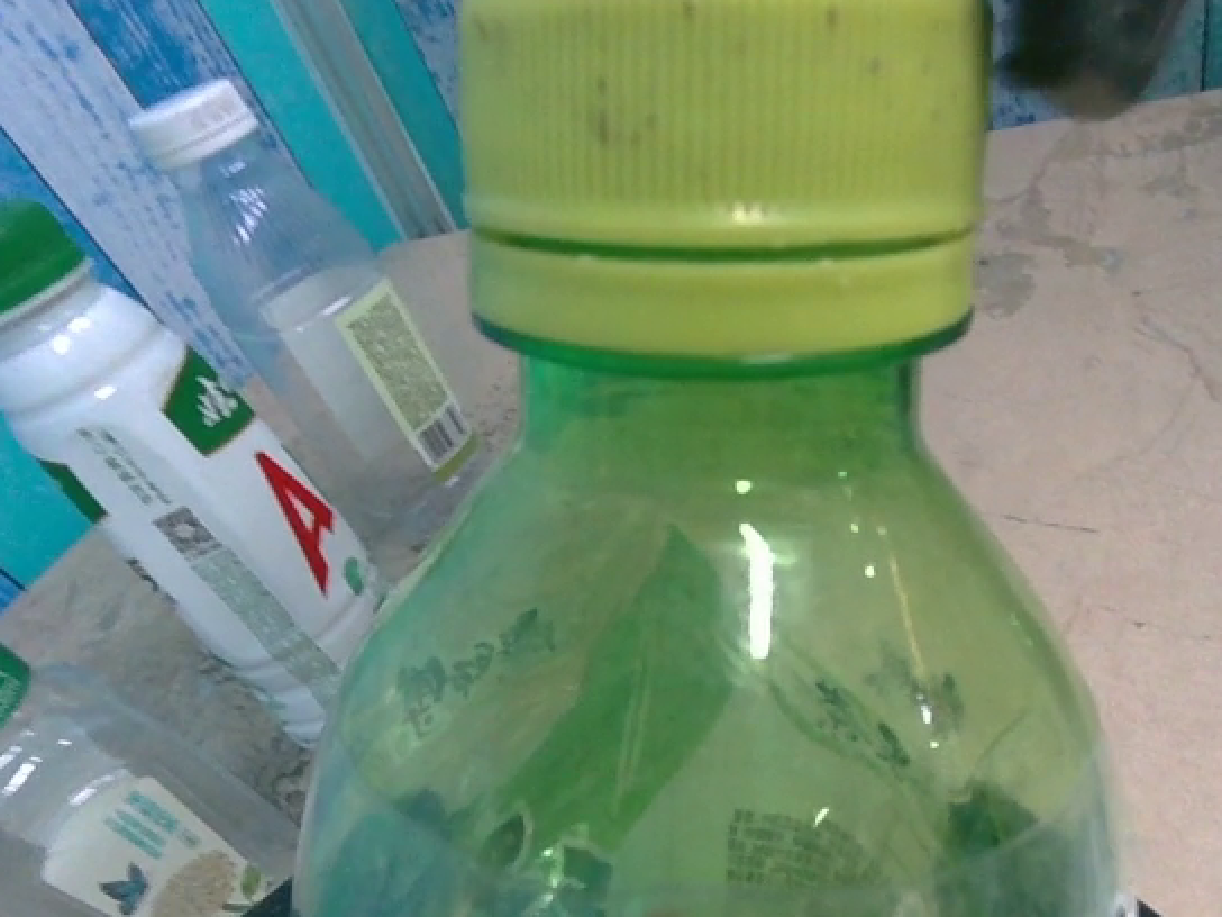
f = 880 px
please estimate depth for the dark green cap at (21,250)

roughly 22.4 centimetres

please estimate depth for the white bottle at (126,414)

roughly 24.1 centimetres

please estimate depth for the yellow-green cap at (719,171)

roughly 4.5 centimetres

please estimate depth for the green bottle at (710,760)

roughly 5.0 centimetres

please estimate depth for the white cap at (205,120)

roughly 30.4 centimetres

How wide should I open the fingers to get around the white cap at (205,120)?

roughly 2.2 centimetres

